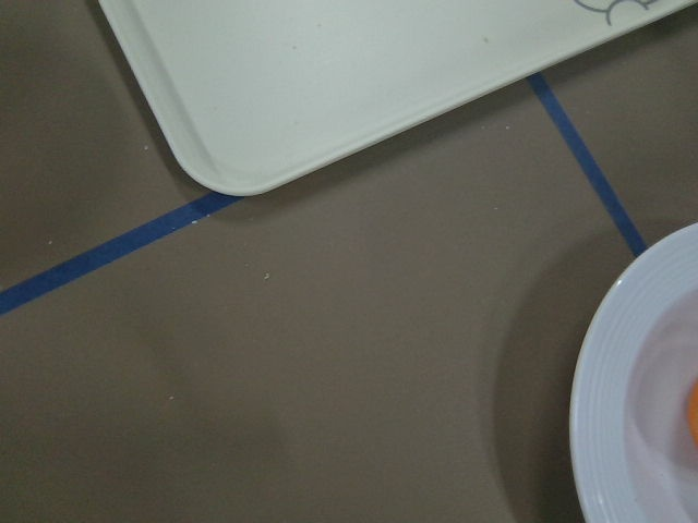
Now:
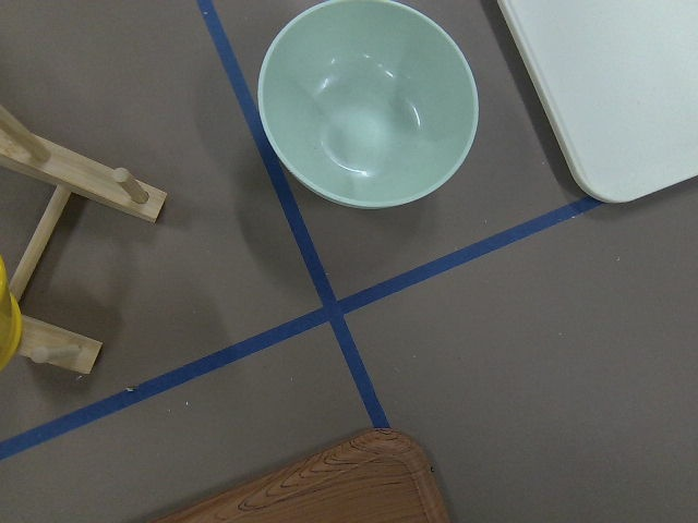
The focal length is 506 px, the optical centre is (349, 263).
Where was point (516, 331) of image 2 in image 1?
[100, 404]
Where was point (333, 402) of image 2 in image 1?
out of view
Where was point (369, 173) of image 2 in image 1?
out of view
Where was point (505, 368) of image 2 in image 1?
[82, 463]
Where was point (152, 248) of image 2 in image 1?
out of view
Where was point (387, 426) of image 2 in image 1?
out of view
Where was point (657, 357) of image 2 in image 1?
[333, 416]
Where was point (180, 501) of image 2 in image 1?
out of view
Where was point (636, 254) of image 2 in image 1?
[298, 266]
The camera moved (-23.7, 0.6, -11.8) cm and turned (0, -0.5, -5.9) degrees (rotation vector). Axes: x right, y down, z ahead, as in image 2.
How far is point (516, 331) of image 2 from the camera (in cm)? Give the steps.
Match in image 1: (100, 404)
Lens distortion: small
With the camera's turn undone = (100, 404) rotated by (0, 0.5, 5.9) degrees = (92, 377)
Parallax in x = 92 - 516 = -424 px
Pixels from centre = 92 - 349 = -257 px
Depth = (focal length × move right - pixels from centre × move ahead) / parallax = (506 × (-23.7) - (-257) × (-11.8)) / (-424) = (-11992.2 - 3032.6) / (-424) = -15024.8 / (-424) = 35.4 cm
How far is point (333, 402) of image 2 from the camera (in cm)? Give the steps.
Match in image 1: out of view, so can't triangulate
Estimated depth ≈ 33.0 cm
